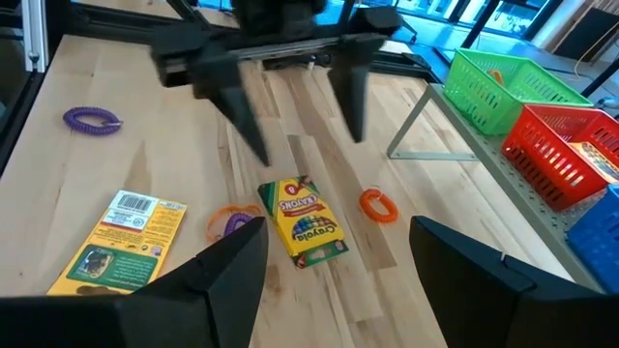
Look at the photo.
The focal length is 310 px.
Input: Determine the physical width of the orange coil at column 372, row 193. Tell me briefly.
Output: Around 5.5 cm, I'd say.
Input: how big is the yellow-and-green crayon box at column 310, row 231 lengthwise
Tell me briefly.
Output: Around 11.1 cm, longest side.
Input: How far apart, point to point, are the yellow-and-green crayon box at column 310, row 231 and the red basket at column 562, row 175? Tell me briefly.
Output: Close to 25.6 cm.
